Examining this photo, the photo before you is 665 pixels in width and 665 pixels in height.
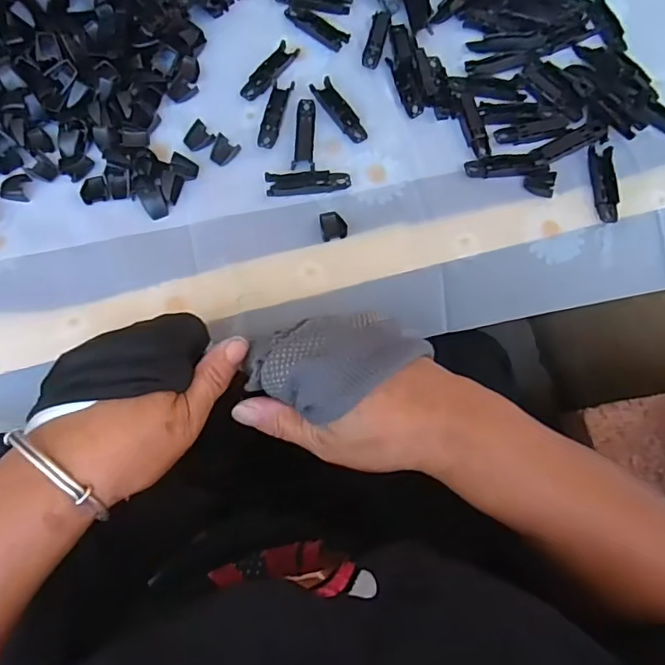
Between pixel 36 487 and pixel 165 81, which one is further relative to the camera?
pixel 165 81

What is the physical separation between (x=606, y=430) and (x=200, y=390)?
425 millimetres

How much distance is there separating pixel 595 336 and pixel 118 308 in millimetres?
694

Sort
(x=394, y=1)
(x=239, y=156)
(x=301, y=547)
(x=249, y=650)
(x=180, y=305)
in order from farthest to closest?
(x=394, y=1)
(x=239, y=156)
(x=180, y=305)
(x=301, y=547)
(x=249, y=650)

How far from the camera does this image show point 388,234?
406mm

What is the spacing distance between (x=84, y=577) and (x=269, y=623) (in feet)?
0.740

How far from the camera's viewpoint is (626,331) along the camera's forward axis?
2.492 ft

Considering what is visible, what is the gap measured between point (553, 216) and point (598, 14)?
21.7 centimetres

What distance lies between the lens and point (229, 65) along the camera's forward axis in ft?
1.404

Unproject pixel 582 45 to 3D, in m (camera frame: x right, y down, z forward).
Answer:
(0.219, -0.253, 0.468)

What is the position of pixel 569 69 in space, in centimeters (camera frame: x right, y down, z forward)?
(20.2, -22.7, 45.8)

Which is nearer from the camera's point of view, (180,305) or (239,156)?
(180,305)

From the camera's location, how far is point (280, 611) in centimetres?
24.1

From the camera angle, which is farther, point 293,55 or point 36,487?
point 293,55

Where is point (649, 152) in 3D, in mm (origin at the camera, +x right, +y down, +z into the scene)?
(252, -146, 439)

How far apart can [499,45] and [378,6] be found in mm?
111

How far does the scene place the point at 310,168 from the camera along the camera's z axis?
1.341 feet

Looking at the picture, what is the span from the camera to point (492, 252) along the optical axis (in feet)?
1.345

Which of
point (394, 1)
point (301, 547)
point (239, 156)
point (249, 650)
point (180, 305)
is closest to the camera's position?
point (249, 650)

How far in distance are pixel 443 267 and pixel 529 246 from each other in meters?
0.069

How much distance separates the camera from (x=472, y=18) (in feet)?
1.515

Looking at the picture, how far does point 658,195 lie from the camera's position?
43.6 centimetres

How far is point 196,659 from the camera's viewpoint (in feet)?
0.740
